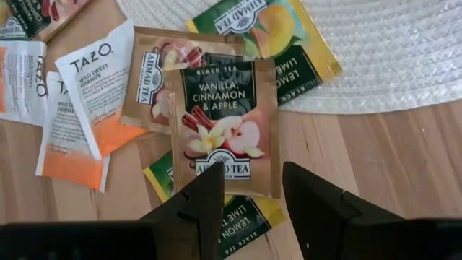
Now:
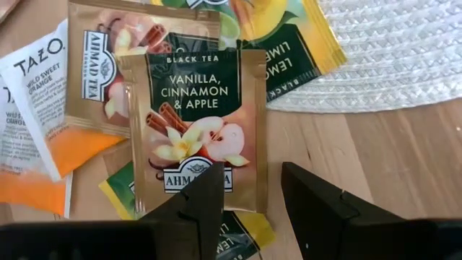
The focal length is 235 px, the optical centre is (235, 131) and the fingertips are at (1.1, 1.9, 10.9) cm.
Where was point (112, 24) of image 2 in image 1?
[164, 47]
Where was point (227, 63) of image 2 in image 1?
[243, 72]
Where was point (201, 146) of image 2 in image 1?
[224, 140]
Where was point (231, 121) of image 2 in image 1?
[248, 119]
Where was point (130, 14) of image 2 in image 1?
[177, 39]
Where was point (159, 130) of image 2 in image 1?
[192, 128]
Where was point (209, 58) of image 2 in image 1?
[229, 69]
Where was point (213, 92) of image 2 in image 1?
[233, 96]
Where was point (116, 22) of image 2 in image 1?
[167, 46]
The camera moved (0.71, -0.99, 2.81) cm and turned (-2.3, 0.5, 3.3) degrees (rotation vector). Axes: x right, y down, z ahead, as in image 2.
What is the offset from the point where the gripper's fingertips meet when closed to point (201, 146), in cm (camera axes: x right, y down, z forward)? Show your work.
In image 1: (224, 140)
Lens distortion: small
With the camera's turn undone = (224, 140) rotated by (2.3, -0.5, -3.3) degrees = (222, 131)
Shift in x = 222 - 201 = 21 px
Pixels from centre = 222 - 235 = -13 px
Depth = (focal length * move right - pixels from centre * move ahead) / shift = (235 * 0.71 - (-13) * 2.81) / 21 = (166.85 - (-36.53)) / 21 = 203.38 / 21 = 9.7 cm
Right of the camera = (x - centre x) * depth / focal length = (201 - 235) * 9.7 / 235 = -1.4 cm
Down from the camera = (y - centre y) * depth / focal length = (146 - 131) * 9.7 / 235 = 0.6 cm
Offset = (right, down, depth) - fingertips = (-1.4, 0.6, 9.7) - (1.1, 1.9, 10.9) = (-2.5, -1.3, -1.2) cm
Between the fingers? maybe
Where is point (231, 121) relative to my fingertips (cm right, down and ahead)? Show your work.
In image 1: (248, 119)
Lens distortion: small
With the camera's turn undone = (248, 119) rotated by (2.3, -0.5, -3.3) degrees = (245, 109)
Shift in x = 245 - 231 = 14 px
Pixels from centre = 245 - 235 = 10 px
Depth = (focal length * move right - pixels from centre * move ahead) / shift = (235 * 0.71 - 10 * 2.81) / 14 = (166.85 - 28.1) / 14 = 138.75 / 14 = 9.9 cm
Right of the camera = (x - centre x) * depth / focal length = (231 - 235) * 9.9 / 235 = -0.2 cm
Down from the camera = (y - centre y) * depth / focal length = (121 - 131) * 9.9 / 235 = -0.4 cm
Offset = (right, down, depth) - fingertips = (-0.2, -0.4, 9.9) - (1.1, 1.9, 10.9) = (-1.3, -2.3, -1.0) cm
Between the fingers? no
